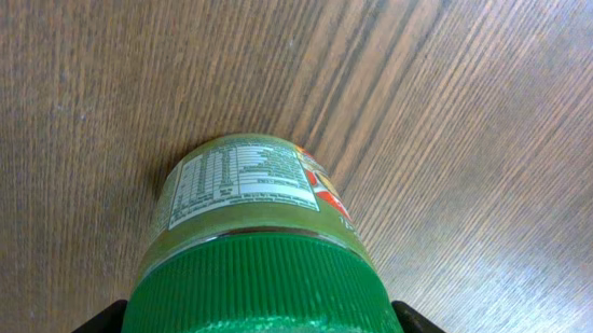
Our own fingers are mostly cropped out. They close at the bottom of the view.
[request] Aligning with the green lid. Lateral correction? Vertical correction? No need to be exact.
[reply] 0.00 metres to the right and 0.03 metres up.
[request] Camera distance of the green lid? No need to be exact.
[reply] Around 0.06 metres.
